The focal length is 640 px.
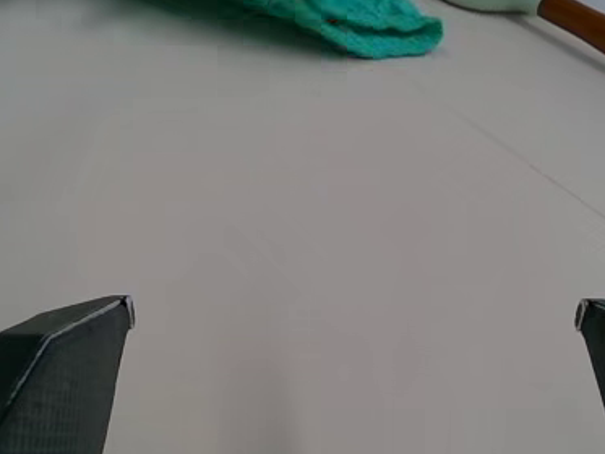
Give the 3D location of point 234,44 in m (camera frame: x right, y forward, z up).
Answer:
(-0.039, 0.380, 0.106)

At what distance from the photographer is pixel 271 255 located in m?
0.22

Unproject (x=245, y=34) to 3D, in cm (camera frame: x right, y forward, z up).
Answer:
(-3.4, 39.8, 11.6)

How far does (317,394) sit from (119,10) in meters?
0.28

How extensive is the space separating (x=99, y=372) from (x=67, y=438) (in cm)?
1.4

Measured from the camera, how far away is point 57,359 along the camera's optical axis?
72 millimetres

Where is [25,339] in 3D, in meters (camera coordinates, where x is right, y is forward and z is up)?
(-0.031, 0.072, -0.013)

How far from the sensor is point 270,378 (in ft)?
0.58

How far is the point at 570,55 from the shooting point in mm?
579

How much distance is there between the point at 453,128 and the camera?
0.36 m

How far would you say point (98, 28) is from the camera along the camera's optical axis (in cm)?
34.8

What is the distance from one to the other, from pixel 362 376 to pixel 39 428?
0.13 m

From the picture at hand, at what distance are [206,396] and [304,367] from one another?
0.103 feet

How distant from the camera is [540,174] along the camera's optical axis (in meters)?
0.35

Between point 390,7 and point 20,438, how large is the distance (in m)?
0.44

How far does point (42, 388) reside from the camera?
0.224ft

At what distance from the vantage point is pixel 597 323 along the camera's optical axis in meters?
0.09
